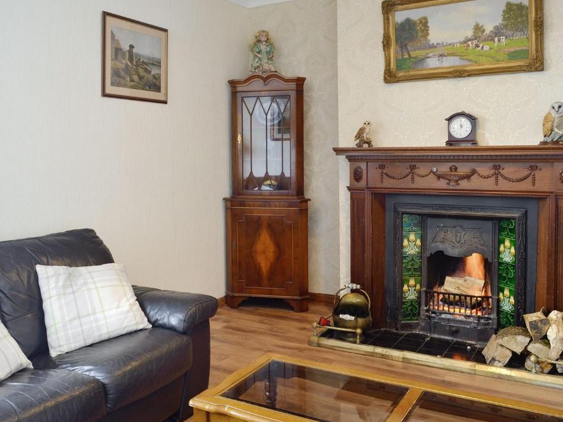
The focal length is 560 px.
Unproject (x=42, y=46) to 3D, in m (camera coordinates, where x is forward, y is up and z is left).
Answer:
(3.24, 0.96, 1.39)

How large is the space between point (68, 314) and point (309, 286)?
2760 mm

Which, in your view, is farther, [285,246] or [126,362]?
[285,246]

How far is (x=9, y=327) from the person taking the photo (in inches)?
97.8

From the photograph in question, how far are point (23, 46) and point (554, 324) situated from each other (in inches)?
136

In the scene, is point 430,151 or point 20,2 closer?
point 20,2

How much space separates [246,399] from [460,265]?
2.41m

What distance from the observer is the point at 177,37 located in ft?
14.0

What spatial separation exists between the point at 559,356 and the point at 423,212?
124 centimetres

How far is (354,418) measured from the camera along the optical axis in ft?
6.71

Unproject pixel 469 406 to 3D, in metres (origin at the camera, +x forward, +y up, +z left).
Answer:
(2.15, -0.74, -0.71)

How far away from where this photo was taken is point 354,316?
3988 millimetres

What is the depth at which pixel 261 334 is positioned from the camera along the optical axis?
4130mm

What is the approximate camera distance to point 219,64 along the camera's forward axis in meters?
4.74

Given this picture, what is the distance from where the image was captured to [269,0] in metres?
4.97

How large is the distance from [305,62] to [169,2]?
131cm

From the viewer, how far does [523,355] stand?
3.54 meters

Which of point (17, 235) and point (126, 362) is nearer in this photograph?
point (126, 362)

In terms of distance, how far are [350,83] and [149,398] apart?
8.74 feet

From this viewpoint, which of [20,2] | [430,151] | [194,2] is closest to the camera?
[20,2]

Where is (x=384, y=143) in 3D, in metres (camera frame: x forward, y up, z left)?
(4.07, 0.49, -0.75)

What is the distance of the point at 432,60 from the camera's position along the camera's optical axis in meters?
3.88

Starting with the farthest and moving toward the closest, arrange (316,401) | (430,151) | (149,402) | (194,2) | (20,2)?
1. (194,2)
2. (430,151)
3. (20,2)
4. (149,402)
5. (316,401)
